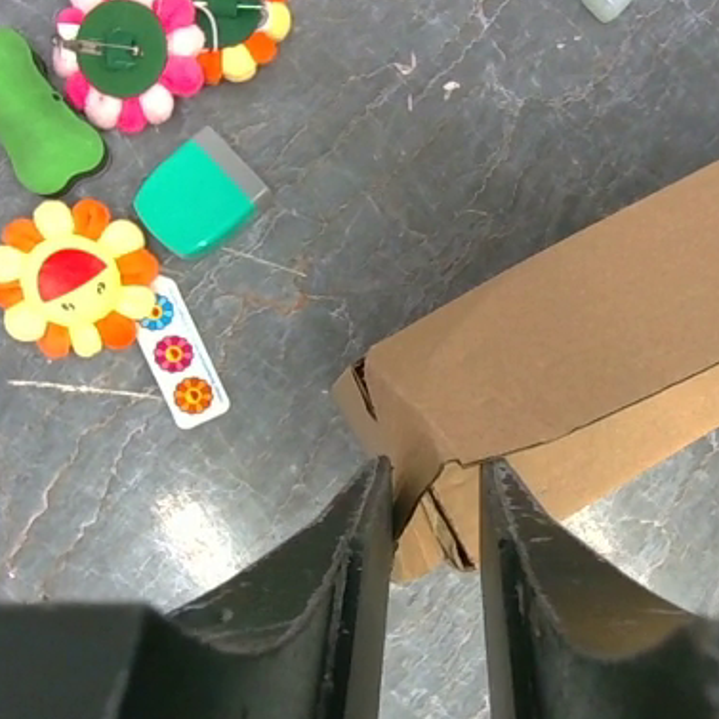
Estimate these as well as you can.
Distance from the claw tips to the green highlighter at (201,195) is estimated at 9 inches.
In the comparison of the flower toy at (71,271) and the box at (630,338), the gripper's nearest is the box.
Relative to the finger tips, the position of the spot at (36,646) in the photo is lower.
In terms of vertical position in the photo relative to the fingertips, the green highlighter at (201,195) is further up.
